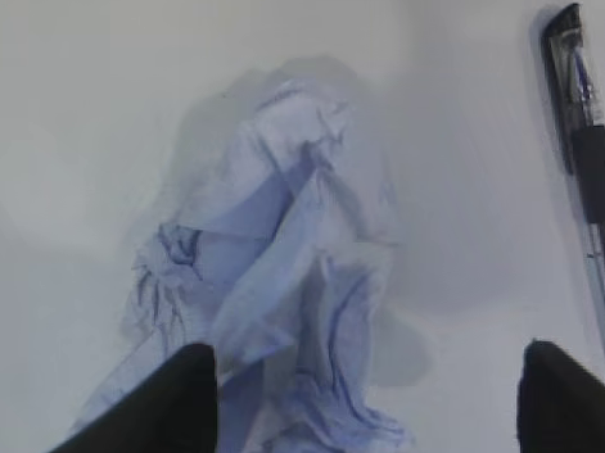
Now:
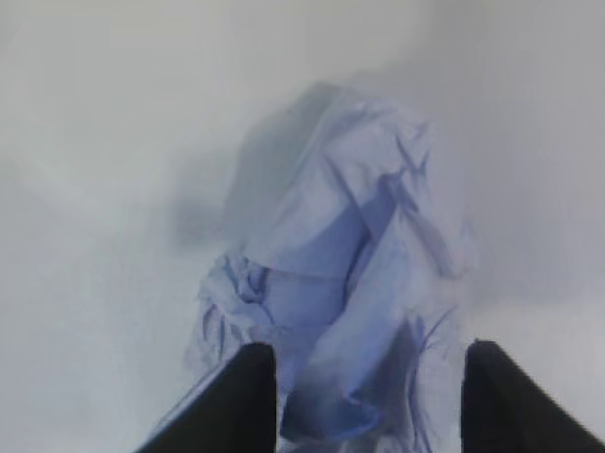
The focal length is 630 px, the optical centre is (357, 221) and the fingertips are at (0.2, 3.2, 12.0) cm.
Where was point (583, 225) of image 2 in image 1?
[499, 201]
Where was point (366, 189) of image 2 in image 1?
[289, 155]
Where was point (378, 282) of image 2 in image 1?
[293, 229]
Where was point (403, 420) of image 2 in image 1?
[321, 363]
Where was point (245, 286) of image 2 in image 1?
[177, 249]
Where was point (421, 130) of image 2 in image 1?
[342, 106]
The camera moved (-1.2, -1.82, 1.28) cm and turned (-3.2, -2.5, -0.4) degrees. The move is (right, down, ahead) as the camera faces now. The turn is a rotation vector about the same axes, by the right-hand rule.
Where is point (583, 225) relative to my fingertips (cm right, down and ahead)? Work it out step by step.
In image 1: (499, 201)
Lens distortion: small
Without the rotation = (499, 201) rotated by (3.2, 2.5, 0.4) degrees = (529, 166)
Shift in y = 166 - 225 = -59 px
Pixels from centre = 166 - 221 = -55 px
Depth = (focal length × move down - pixels from centre × move ahead) / shift = (630 × (-1.82) - (-55) × 1.28) / (-59) = (-1146.6 - (-70.4)) / (-59) = -1076.2 / (-59) = 18.2 cm
Right of the camera = (x - centre x) × depth / focal length = (583 - 357) × 18.2 / 630 = 6.5 cm
Down from the camera = (y - centre y) × depth / focal length = (225 - 221) × 18.2 / 630 = 0.1 cm
Offset = (right, down, depth) - fingertips = (6.5, 0.1, 18.2) - (0.2, 3.2, 12.0) = (6.3, -3.1, 6.2) cm
Between the fingers? no
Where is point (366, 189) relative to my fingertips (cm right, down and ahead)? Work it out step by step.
In image 1: (289, 155)
Lens distortion: small
Without the rotation = (289, 155) rotated by (3.2, 2.5, 0.4) degrees = (317, 119)
Shift in y = 119 - 189 = -70 px
Pixels from centre = 119 - 221 = -102 px
Depth = (focal length × move down - pixels from centre × move ahead) / shift = (630 × (-1.82) - (-102) × 1.28) / (-70) = (-1146.6 - (-130.56)) / (-70) = -1016.04 / (-70) = 14.5 cm
Right of the camera = (x - centre x) × depth / focal length = (366 - 357) × 14.5 / 630 = 0.2 cm
Down from the camera = (y - centre y) × depth / focal length = (189 - 221) × 14.5 / 630 = -0.7 cm
Offset = (right, down, depth) - fingertips = (0.2, -0.7, 14.5) - (0.2, 3.2, 12.0) = (0.0, -3.9, 2.5) cm
Between the fingers? no
